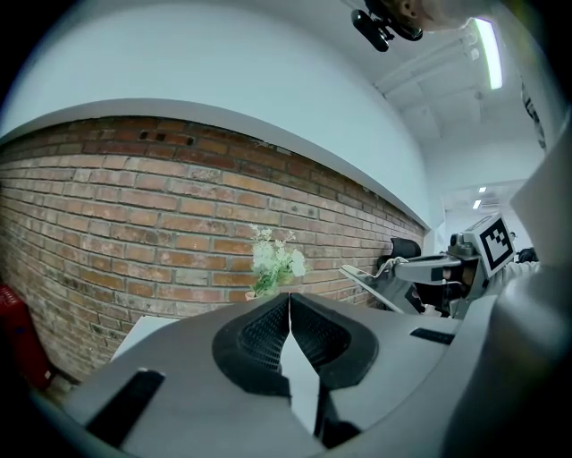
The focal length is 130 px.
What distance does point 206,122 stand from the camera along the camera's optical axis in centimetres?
34.6

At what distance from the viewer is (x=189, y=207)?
1.232ft

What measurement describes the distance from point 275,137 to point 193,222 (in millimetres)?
401

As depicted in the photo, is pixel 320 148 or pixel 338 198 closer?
pixel 320 148

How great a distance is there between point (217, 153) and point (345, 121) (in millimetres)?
598

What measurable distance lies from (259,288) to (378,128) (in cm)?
117.3

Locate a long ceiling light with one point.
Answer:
[486,48]

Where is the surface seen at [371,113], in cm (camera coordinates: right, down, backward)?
(59.6, -80.3, -68.3)

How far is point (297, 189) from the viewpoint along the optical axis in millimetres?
558

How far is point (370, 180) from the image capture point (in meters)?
0.631

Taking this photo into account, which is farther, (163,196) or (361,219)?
(361,219)

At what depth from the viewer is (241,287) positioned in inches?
17.37

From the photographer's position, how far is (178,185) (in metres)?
0.359

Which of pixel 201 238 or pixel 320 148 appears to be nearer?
pixel 201 238

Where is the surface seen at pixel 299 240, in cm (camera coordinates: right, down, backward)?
(5.6, 5.3, -55.6)

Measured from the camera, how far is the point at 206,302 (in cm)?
38.4

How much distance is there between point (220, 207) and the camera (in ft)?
1.383

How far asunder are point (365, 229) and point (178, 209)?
93.4cm
